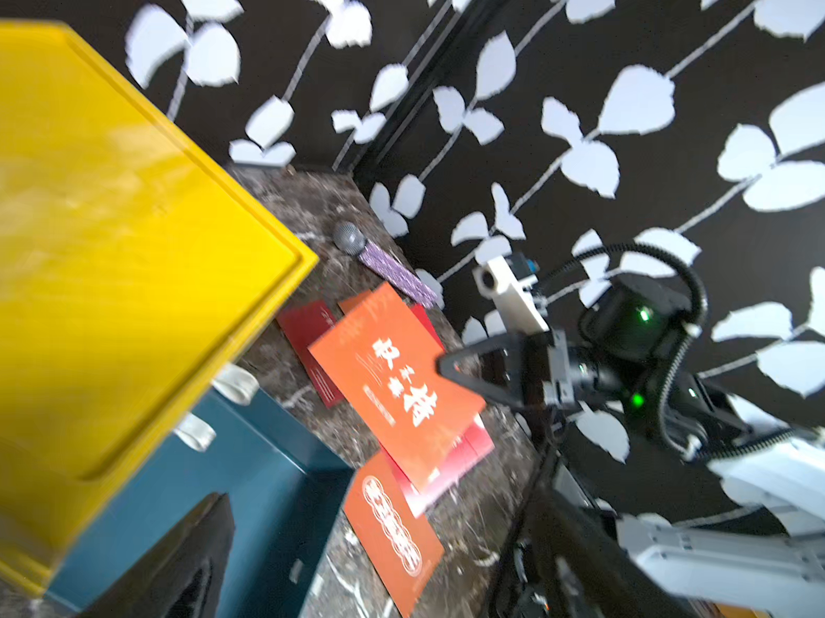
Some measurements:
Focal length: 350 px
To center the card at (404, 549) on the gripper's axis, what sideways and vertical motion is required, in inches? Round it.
1 in right; 14 in down.
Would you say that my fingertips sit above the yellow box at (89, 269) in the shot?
No.
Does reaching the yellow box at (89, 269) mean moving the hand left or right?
Left.
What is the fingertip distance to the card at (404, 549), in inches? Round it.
16 in.
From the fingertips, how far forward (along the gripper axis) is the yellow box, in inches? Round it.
3 in.
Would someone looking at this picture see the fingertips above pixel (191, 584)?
Yes.
